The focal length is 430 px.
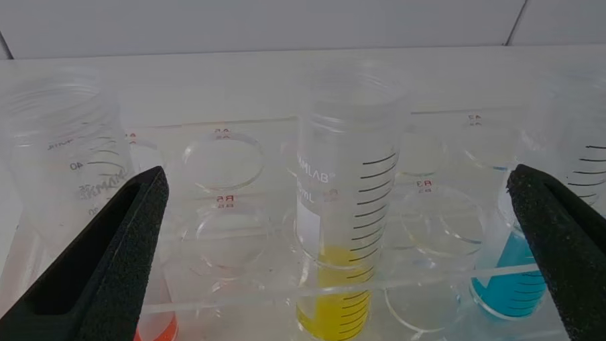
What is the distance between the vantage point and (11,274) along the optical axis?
20.6 centimetres

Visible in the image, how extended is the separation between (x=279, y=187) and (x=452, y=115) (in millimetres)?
140

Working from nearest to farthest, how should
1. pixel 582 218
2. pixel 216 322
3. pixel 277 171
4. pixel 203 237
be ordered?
1. pixel 582 218
2. pixel 216 322
3. pixel 203 237
4. pixel 277 171

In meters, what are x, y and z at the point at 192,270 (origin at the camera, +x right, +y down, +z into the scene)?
(-0.054, 0.049, 0.207)

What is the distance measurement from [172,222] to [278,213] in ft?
0.186

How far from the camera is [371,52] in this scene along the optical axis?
13.98 inches

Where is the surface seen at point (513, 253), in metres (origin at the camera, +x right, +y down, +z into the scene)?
(0.089, 0.035, 0.179)

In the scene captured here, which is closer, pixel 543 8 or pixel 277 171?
pixel 277 171

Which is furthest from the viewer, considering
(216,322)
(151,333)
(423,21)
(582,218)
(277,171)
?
(423,21)

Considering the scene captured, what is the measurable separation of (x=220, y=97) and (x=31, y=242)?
147mm

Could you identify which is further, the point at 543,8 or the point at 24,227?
the point at 543,8

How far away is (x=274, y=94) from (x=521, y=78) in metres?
0.197

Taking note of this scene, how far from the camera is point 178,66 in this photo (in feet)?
1.074

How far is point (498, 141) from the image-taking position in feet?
0.953

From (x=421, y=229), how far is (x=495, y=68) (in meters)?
0.186

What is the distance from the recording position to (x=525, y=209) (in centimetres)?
10.9

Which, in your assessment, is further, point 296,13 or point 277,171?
point 296,13

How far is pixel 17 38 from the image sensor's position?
311 millimetres

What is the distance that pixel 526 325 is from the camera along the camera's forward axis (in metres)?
0.201

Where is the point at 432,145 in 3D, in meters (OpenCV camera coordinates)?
(0.085, -0.016, 0.284)

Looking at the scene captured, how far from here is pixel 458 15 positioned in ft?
1.138

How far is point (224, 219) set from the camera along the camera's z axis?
0.232 m

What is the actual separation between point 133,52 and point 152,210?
26.0 cm
